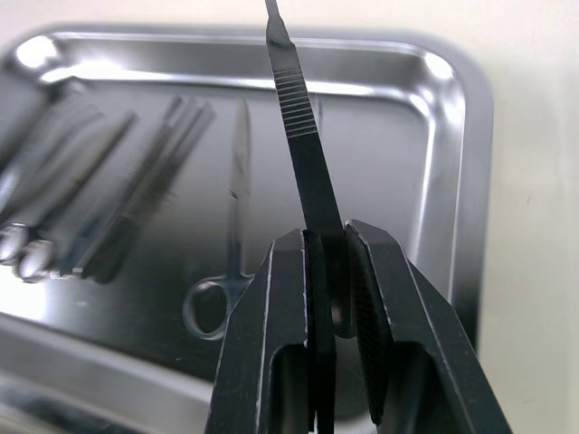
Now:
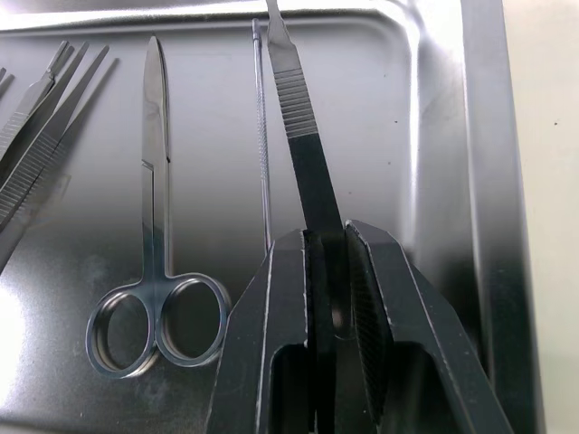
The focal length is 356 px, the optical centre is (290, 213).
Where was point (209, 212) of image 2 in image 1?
[277, 231]
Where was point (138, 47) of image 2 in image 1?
[233, 104]
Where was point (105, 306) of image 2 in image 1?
[202, 287]
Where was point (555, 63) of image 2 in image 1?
[537, 153]
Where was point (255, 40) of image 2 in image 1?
[320, 110]
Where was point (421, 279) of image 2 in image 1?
on the gripper
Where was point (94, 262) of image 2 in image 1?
[195, 257]
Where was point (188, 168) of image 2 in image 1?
[265, 199]
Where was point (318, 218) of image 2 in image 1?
on the gripper
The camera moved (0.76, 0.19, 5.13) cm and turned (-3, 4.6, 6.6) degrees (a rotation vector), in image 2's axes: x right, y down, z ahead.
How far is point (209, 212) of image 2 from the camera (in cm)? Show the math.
In image 1: (277, 231)
Lens distortion: small
With the camera's turn undone = (277, 231) rotated by (3, -4.6, -6.6) degrees = (249, 215)
Disparity in x = 249 - 209 = 40 px
Pixels from centre = 249 - 290 = -41 px
Depth = (focal length × move right - pixels from centre × move ahead) / disparity = (356 × 0.76 - (-41) × 5.13) / 40 = (270.56 - (-210.33)) / 40 = 480.89 / 40 = 12.0 cm
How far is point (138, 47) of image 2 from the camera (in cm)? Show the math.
In image 1: (233, 104)
Lens distortion: small
With the camera's turn undone = (233, 104) rotated by (3, -4.6, -6.6) degrees = (188, 90)
Disparity in x = 188 - 138 = 50 px
Pixels from centre = 188 - 290 = -102 px
Depth = (focal length × move right - pixels from centre × move ahead) / disparity = (356 × 0.76 - (-102) × 5.13) / 50 = (270.56 - (-523.26)) / 50 = 793.82 / 50 = 15.9 cm
